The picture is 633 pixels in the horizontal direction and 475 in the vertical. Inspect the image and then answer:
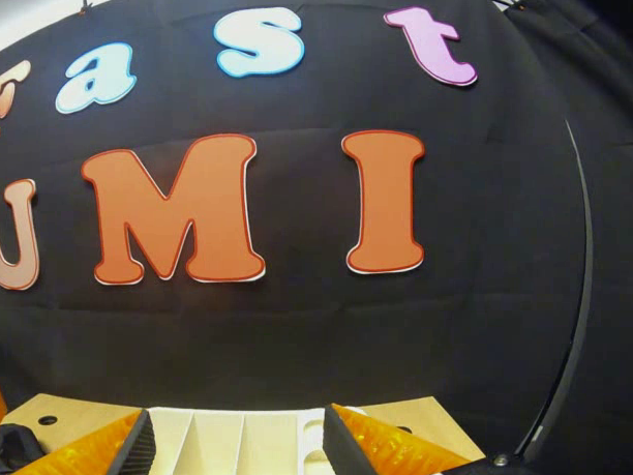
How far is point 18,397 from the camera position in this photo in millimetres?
526

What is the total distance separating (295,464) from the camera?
0.387 meters

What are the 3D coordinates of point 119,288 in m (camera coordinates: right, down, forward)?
(-0.382, 0.108, 0.560)

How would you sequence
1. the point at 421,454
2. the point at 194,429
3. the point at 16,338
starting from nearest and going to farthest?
1. the point at 421,454
2. the point at 194,429
3. the point at 16,338

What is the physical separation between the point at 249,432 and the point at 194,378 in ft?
0.869

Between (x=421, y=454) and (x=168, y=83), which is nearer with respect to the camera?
(x=421, y=454)

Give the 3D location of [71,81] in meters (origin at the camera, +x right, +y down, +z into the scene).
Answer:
(-0.531, -0.459, 0.554)

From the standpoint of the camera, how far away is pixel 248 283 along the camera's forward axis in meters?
0.586

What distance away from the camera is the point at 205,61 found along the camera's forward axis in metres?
0.579

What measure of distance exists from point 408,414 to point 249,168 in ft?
2.156

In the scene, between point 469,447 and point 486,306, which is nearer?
point 469,447

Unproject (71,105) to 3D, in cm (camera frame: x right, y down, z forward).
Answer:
(-51.3, -37.1, 54.9)

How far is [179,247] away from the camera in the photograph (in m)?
0.565

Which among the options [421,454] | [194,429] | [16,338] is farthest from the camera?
[16,338]

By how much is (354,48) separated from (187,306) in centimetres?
70.1

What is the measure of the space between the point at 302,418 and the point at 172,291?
14.08 inches

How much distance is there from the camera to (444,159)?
2.034 feet

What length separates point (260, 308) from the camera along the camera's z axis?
1.944ft

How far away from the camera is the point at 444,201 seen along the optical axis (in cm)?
62.2

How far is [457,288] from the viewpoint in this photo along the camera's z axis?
2.085 ft

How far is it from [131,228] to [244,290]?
254mm

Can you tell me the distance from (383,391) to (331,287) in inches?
11.62

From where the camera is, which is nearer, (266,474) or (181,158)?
(266,474)
